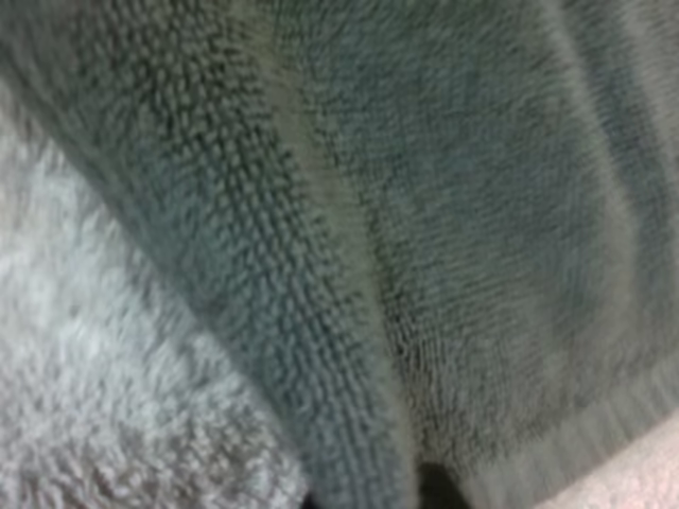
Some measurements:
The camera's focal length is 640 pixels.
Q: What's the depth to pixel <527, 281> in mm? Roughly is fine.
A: 150mm.
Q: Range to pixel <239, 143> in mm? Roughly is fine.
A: 104mm.
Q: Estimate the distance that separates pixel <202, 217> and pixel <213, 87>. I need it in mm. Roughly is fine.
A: 21mm.
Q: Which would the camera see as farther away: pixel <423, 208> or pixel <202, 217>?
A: Pixel <423, 208>.
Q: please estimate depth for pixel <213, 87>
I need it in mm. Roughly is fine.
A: 102mm.
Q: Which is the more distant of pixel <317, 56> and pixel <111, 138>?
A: Pixel <317, 56>.
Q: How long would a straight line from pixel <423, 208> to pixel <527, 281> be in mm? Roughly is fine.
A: 32mm.
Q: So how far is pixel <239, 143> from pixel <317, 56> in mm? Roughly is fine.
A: 37mm.
